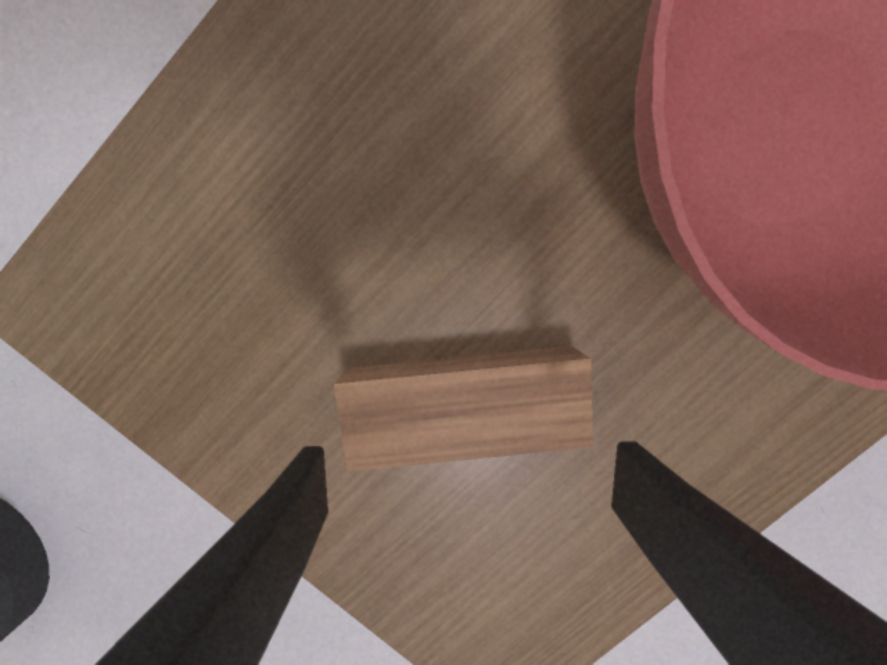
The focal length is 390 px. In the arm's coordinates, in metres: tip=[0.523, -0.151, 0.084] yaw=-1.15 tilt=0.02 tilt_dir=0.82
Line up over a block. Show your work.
Block: pixel (464, 408)
Going straight down, the gripper lands at: (459, 406)
Gap right in the image ≈ 0.002 m
Gap up in the image ≈ -0.001 m
Image right, in the arm's axes = (cos(yaw), sin(yaw)) = (cos(-1.15), sin(-1.15)) = (0.408, -0.913)
Image up, in the arm's axes = (-sin(yaw), cos(yaw)) = (0.913, 0.408)
Move = gap right × image right + gap up × image up = 0.002 × (0.408, -0.913) + (-0.001) × (0.913, 0.408) = (0.000, -0.002) m
Target = tip + move = (0.523, -0.151) + (0.000, -0.002) = (0.523, -0.153) m
Length of the move = √(0.000² + (-0.002)²) = 0.002 m
Lined up already (within 0.02 m)? 0.002 < 0.02, so yes
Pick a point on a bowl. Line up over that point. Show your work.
Bowl: pixel (775, 169)
Going straight down, the gripper lands at: (459, 406)
Gap right in the image ≈ 0.133 m
Gap up in the image ≈ 0.096 m
Image right, in the arm's axes = (cos(yaw), sin(yaw)) = (cos(-1.15), sin(-1.15)) = (0.408, -0.913)
Image up, in the arm's axes = (-sin(yaw), cos(yaw)) = (0.913, 0.408)
Move = gap right × image right + gap up × image up = 0.133 × (0.408, -0.913) + 0.096 × (0.913, 0.408) = (0.142, -0.082) m
Target = tip + move = (0.523, -0.151) + (0.142, -0.082) = (0.665, -0.233) m
Length of the move = √(0.142² + (-0.082)²) = 0.164 m
Lined up already (within 0.02 m)? 0.164 ≥ 0.02, so no
